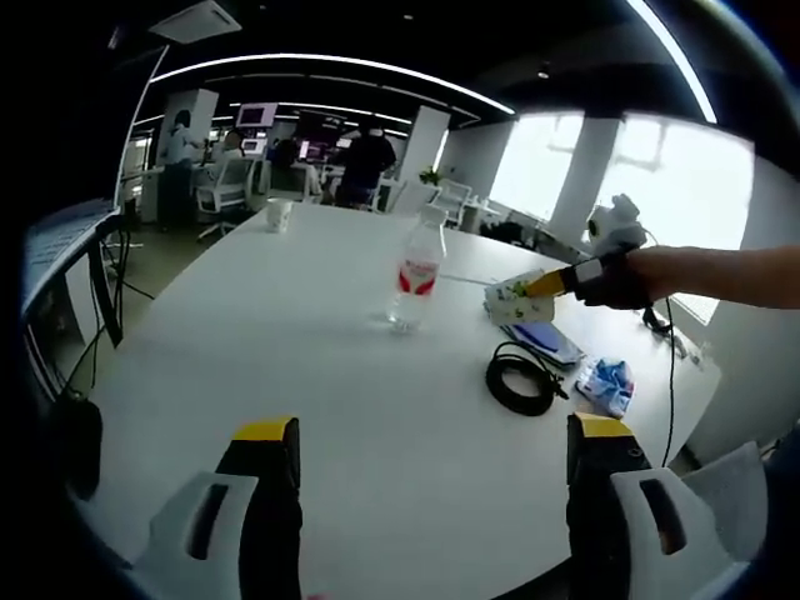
What horizontal direction, left or right, takes the bottle at (x=423, y=255) to the cup at (x=279, y=209) in this picture?
Left.
Camera-relative depth: does the cup at (x=279, y=209) move closer or farther to get to the bottle at (x=423, y=255)?
Closer.
Is the bottle at (x=423, y=255) narrow enough for the jaws at an opening of 36 mm? Answer yes or no.
No.
